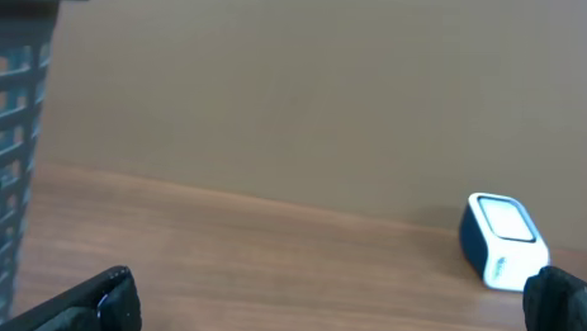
What's the camera's distance to the spot at pixel (318, 208)?
=> Roughly 666 millimetres from the viewpoint.
What distance is the spot at pixel (136, 322) from the camera at?
=> Roughly 102 millimetres from the viewpoint.
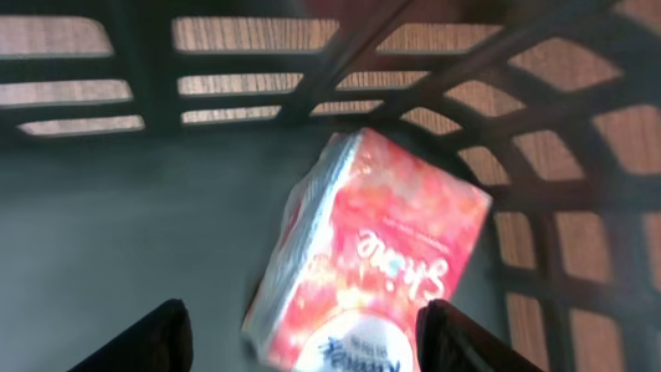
What's the camera's distance to the spot at pixel (150, 188)?
=> Roughly 119 millimetres from the viewpoint.
What distance is the spot at pixel (610, 76) from the camera at?
=> Roughly 85 millimetres from the viewpoint.
